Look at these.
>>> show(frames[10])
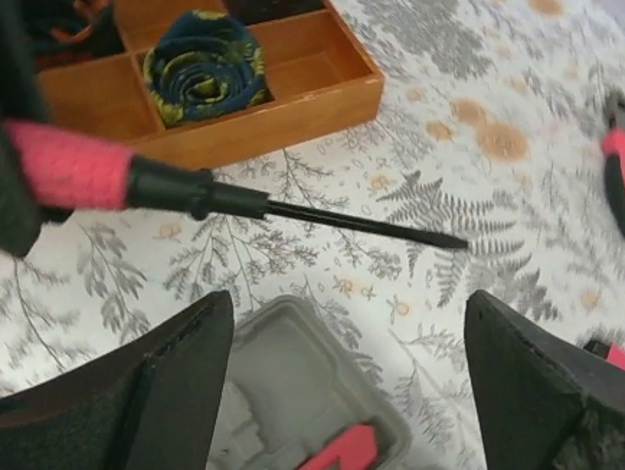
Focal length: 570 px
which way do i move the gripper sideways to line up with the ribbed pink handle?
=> Left
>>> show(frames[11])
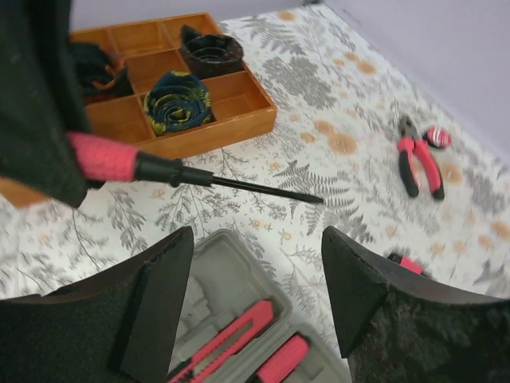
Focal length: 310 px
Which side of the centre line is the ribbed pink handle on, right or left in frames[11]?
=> Left
